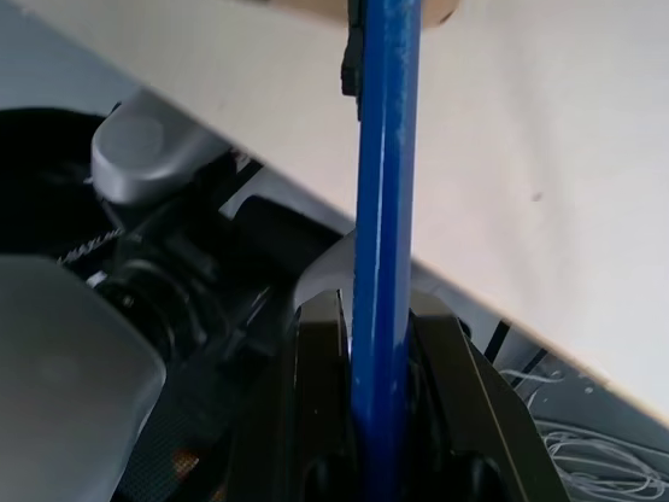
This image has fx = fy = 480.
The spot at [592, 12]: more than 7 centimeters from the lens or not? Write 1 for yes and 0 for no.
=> 1
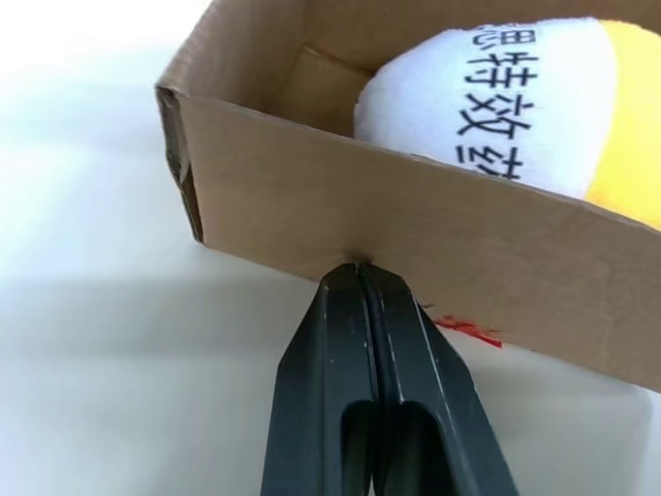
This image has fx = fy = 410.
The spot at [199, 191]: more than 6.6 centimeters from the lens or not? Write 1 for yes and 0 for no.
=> 1
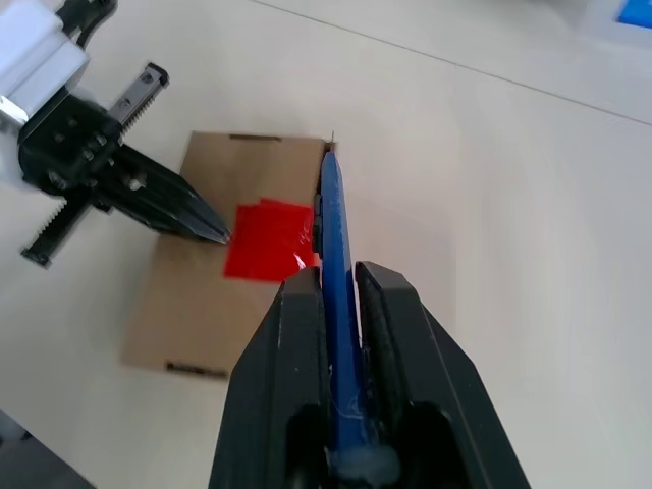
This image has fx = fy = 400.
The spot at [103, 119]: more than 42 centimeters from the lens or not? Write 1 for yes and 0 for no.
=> 0
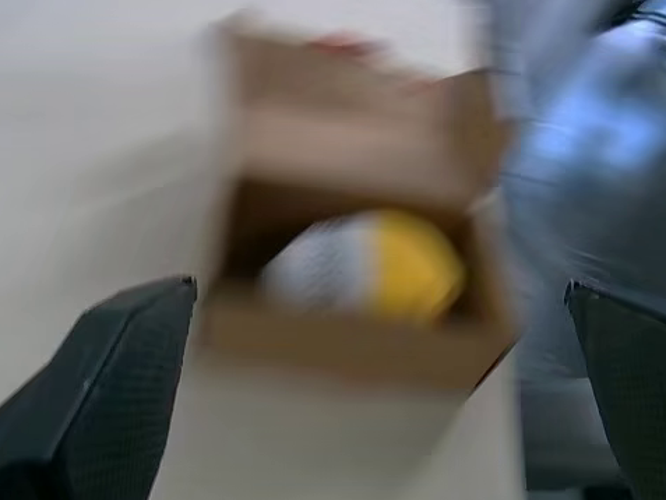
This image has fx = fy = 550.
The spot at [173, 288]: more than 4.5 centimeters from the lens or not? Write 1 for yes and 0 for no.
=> 1
